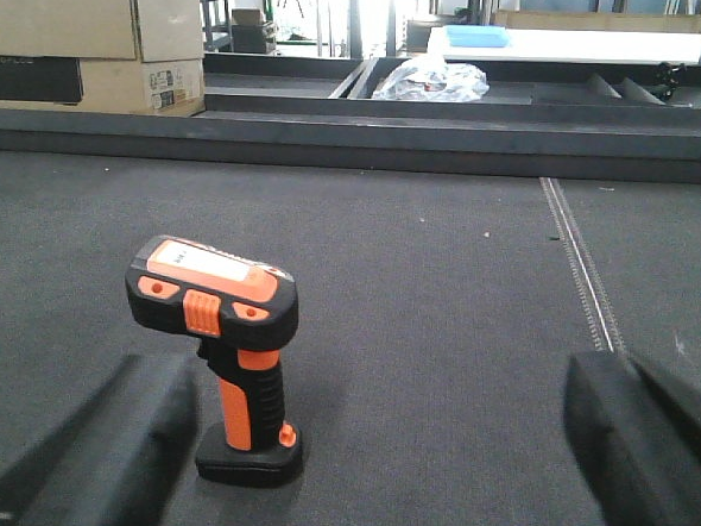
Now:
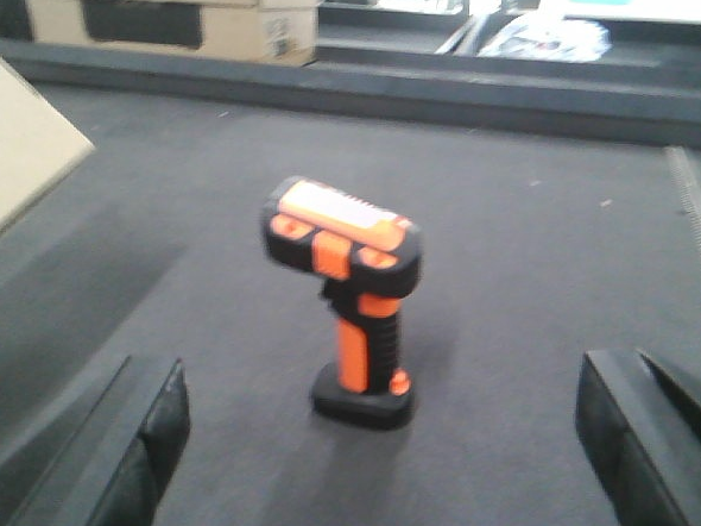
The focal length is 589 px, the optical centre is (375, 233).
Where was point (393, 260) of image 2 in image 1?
[268, 310]
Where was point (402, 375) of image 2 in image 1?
[288, 427]
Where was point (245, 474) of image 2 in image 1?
out of view
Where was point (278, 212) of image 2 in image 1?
[145, 272]
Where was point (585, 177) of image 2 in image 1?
[468, 211]
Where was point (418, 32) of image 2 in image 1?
[311, 78]
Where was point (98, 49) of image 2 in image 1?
out of view
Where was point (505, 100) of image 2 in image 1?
[390, 142]
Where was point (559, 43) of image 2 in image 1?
[444, 84]
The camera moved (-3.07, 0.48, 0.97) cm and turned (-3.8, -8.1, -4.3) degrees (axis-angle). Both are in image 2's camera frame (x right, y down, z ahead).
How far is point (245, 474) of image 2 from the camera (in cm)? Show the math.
Match in image 1: out of view, so can't triangulate
Estimated depth ≈ 42.0 cm
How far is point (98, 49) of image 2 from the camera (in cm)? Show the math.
Match in image 1: out of view, so can't triangulate
Estimated depth ≈ 109.9 cm
